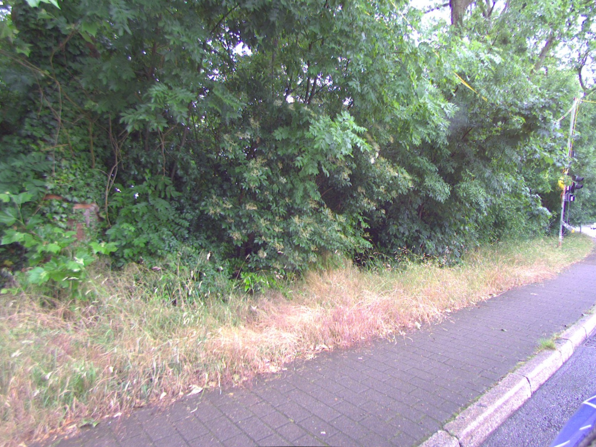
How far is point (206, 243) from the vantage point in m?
4.89

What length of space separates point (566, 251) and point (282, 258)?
10773 mm

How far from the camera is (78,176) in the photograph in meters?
4.02

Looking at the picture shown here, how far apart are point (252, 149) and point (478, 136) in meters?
6.14

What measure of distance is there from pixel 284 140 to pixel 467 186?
406 centimetres

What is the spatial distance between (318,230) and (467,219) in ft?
19.7

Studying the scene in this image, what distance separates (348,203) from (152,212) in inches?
135

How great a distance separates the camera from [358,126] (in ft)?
11.3

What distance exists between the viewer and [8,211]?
330cm

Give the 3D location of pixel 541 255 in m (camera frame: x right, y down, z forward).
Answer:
(6.38, 0.80, 9.70)

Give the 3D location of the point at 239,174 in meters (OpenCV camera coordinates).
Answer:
(-0.70, -0.57, 4.46)

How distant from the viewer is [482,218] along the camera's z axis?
9873mm

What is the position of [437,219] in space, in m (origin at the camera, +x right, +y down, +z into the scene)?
(3.80, -0.09, 10.07)

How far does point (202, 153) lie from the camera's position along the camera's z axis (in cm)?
469

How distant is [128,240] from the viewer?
13.6 feet

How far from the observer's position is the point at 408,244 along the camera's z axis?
28.1 ft

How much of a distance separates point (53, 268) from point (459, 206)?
26.9 feet

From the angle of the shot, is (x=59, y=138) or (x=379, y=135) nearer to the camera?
(x=59, y=138)

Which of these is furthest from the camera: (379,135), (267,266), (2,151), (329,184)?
(329,184)

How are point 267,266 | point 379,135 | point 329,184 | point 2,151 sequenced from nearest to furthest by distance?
point 2,151 → point 267,266 → point 379,135 → point 329,184

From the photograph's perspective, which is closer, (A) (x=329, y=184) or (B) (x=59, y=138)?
(B) (x=59, y=138)

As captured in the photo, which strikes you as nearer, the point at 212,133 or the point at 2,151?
the point at 2,151

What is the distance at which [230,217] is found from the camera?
473 centimetres
